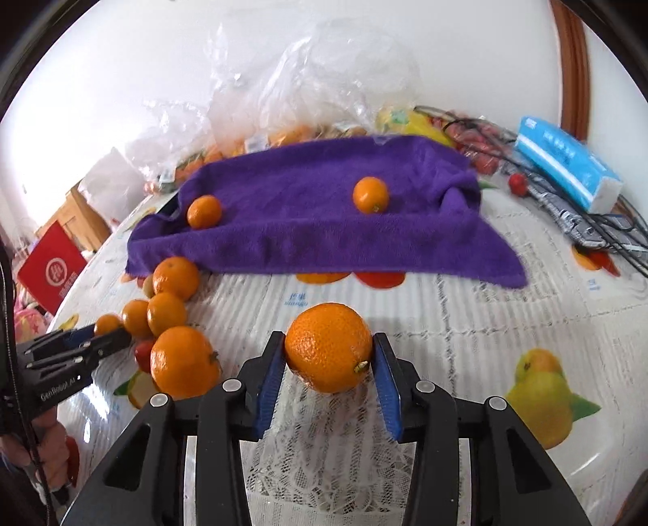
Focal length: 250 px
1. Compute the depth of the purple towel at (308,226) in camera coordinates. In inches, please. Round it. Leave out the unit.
6
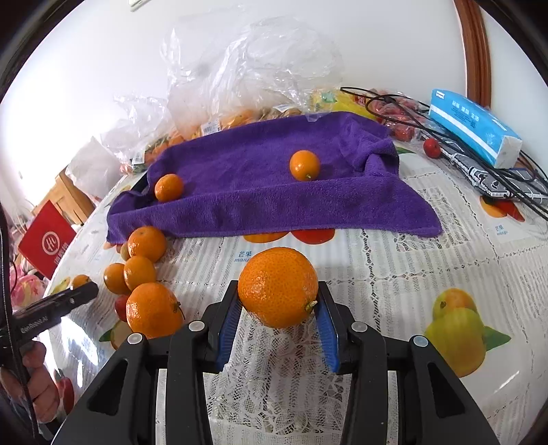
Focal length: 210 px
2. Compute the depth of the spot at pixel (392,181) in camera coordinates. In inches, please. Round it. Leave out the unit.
5
